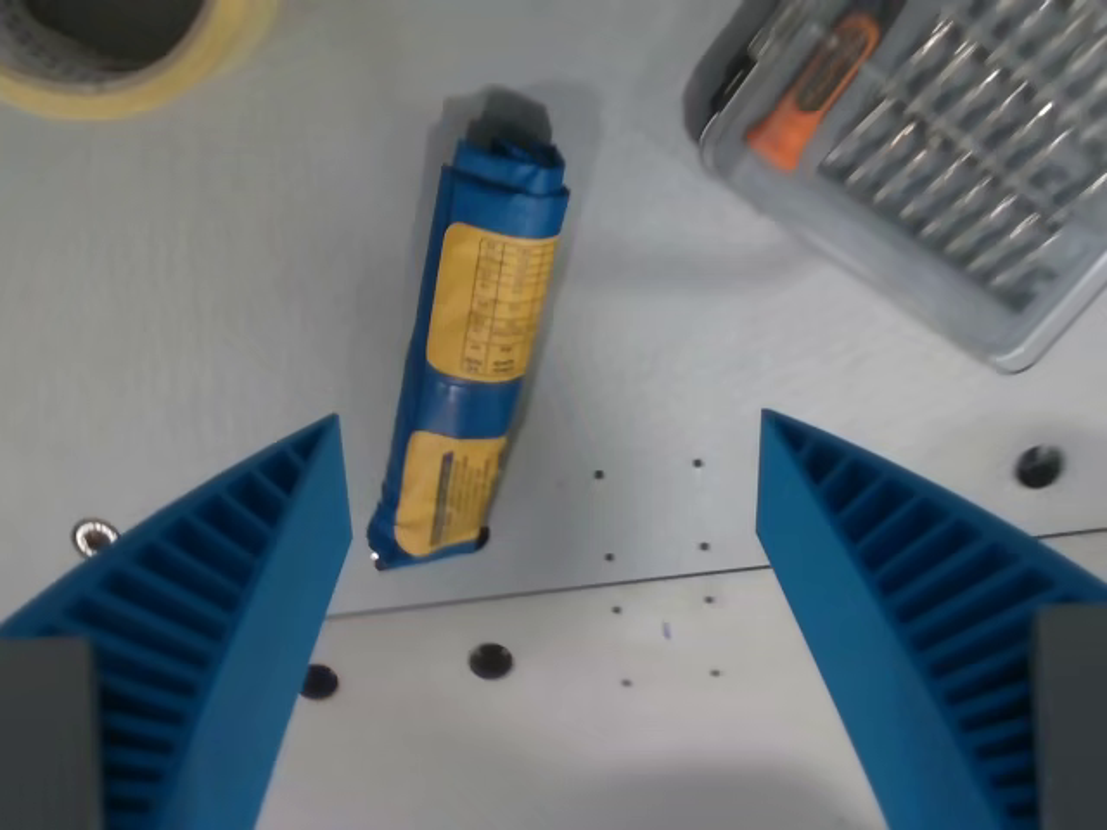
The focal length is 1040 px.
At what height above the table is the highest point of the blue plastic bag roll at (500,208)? 31mm
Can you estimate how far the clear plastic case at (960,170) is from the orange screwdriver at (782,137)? 58mm
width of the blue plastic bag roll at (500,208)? 37mm
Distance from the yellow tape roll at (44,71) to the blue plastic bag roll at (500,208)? 126mm
